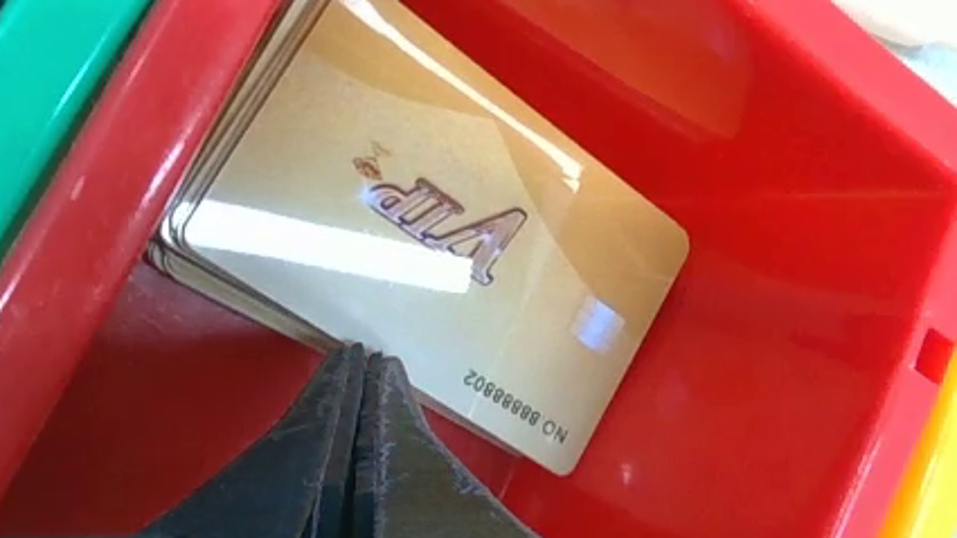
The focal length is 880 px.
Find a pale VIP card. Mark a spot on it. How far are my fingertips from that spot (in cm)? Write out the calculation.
Where the fingertips would meet: at (364, 373), depth ≈ 14.8 cm
Pale VIP card: at (390, 203), depth ≈ 15.0 cm
Ahead = object depth − fingertip depth = 15.0 − 14.8 = 0.2 cm
Right of the fingertips ≈ 0.4 cm
Down from the fingertips ≈ -2.9 cm
Distance = √(ahead² + right² + down²) = √(0.2² + 0.4² + (-2.9)²) = 2.9 cm
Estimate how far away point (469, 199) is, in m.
0.156
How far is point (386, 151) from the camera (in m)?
0.149
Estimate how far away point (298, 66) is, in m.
0.143
